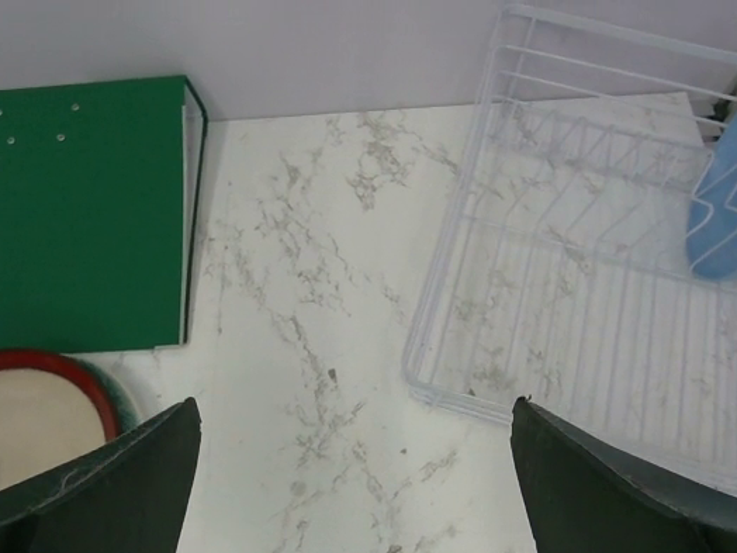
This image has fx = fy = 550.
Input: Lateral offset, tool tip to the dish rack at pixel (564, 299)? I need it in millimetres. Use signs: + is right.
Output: 201
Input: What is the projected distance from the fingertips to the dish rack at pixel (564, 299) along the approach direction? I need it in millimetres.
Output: 290
